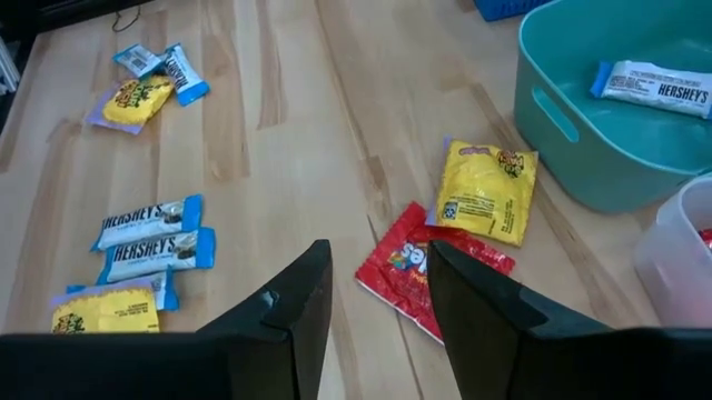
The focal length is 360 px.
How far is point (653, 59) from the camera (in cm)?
29.9
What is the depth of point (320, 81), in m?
0.356
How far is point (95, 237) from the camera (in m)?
0.307
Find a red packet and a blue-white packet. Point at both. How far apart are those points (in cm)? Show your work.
Red packet: at (392, 271), depth ≈ 25.1 cm
Blue-white packet: at (651, 87), depth ≈ 27.3 cm
Gap across the image ≈ 24.1 cm
Depth gap = 27.3 − 25.1 = 2.2 cm
Distance = √(gap across the image² + depth gap²) = √(24.1² + 2.2²) = 24.2 cm
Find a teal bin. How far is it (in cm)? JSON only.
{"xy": [579, 146], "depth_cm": 21.4}
